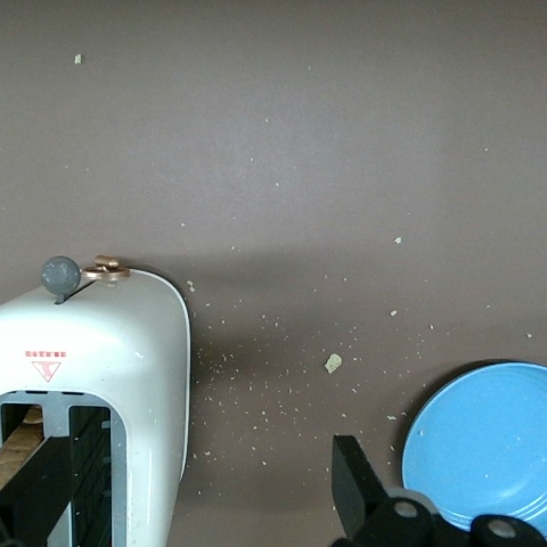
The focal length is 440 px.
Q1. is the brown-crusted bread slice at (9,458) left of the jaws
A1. Yes.

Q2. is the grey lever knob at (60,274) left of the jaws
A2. Yes.

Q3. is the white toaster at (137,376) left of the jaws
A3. Yes.

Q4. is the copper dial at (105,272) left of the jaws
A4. Yes.

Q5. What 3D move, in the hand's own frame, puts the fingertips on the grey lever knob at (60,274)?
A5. In the end effector's own frame, reaching the grey lever knob at (60,274) takes a move of 9.3 cm to the left, 5.6 cm up and 10.7 cm forward.

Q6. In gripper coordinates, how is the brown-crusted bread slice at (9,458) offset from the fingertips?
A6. The TCP reaches the brown-crusted bread slice at (9,458) after a tool-frame translation of 11.6 cm to the left, 4.8 cm down and 8.1 cm forward.

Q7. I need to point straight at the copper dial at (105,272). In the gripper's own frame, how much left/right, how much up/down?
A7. To center the copper dial at (105,272) on the tool axis, the gripper moves 9.2 cm to the left and 5.0 cm up.

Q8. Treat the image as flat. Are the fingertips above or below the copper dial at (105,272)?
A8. In the image, the fingertips are below the copper dial at (105,272).

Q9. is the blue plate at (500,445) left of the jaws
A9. No.

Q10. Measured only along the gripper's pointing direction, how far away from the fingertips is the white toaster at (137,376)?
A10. The approach depth from the fingertips to the white toaster at (137,376) is about 9.7 cm.

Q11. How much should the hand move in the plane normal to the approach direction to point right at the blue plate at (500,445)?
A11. To center the blue plate at (500,445) on the tool axis, the gripper moves 28.1 cm to the right and 13.0 cm down.

